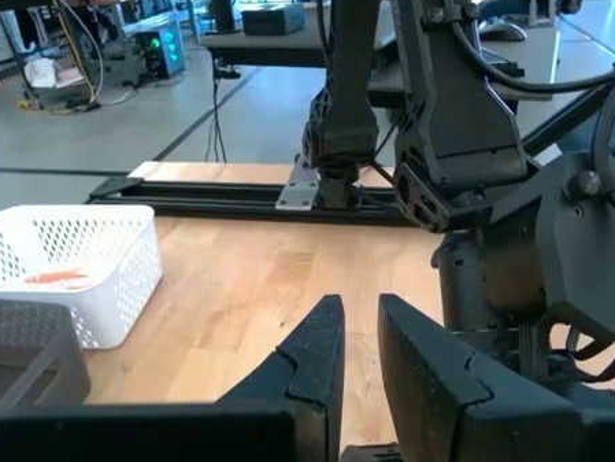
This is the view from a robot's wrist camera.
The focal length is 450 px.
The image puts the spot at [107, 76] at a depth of 438.9 centimeters.
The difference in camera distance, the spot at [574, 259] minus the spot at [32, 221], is -36.4 centimeters.
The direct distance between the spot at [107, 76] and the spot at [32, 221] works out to 446.1 centimeters.
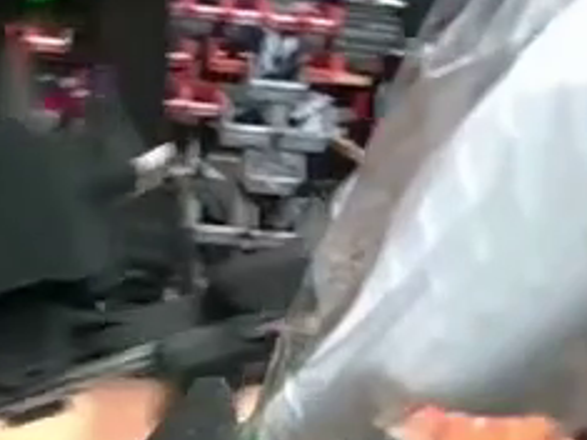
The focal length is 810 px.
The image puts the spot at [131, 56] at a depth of 55.0 centimeters.
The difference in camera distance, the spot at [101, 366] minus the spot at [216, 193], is -211.7 centimeters.
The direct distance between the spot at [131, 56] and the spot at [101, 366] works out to 37.0 centimeters.
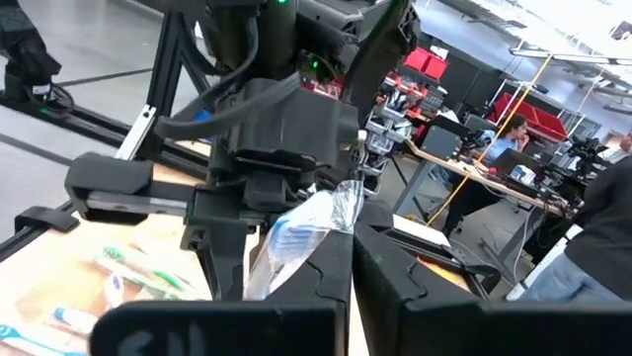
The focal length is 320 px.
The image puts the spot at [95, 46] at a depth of 336.7 centimeters.
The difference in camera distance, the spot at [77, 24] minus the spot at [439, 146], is 158.6 centimeters.
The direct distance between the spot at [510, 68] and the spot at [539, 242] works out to 284.9 centimeters.
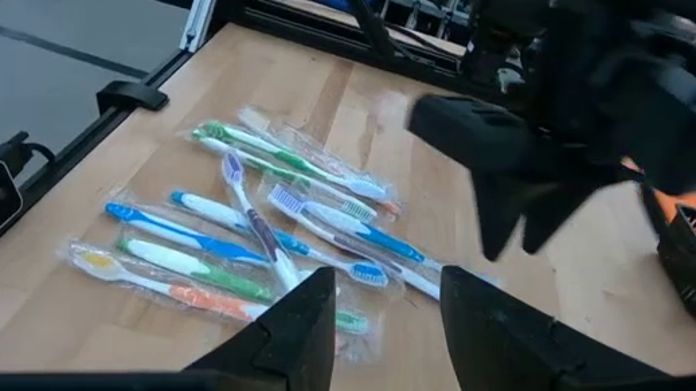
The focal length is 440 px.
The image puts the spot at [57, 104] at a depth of 162.9 centimeters.
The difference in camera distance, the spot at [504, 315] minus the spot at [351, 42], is -53.3 centimeters.
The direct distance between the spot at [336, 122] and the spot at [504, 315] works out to 42.5 centimeters.
